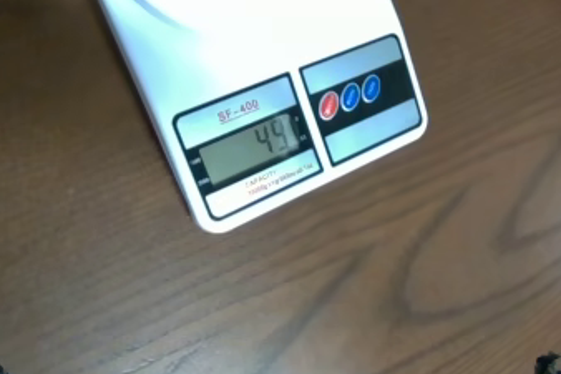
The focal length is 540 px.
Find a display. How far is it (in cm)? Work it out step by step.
Location: (263, 143)
Opposite edges: (206, 166), (294, 131)
Span in the image = √((294 - 206)² + (166 - 131)²) = 95 px
True span ≈ 5.1 cm
Depth = focal length · true span / span in the image = 540 · 5.1 / 95 = 29.0 cm
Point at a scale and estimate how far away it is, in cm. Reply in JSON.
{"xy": [269, 65], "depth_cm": 27.4}
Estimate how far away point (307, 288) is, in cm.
30.1
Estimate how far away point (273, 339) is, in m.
0.29
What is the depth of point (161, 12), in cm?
24.6
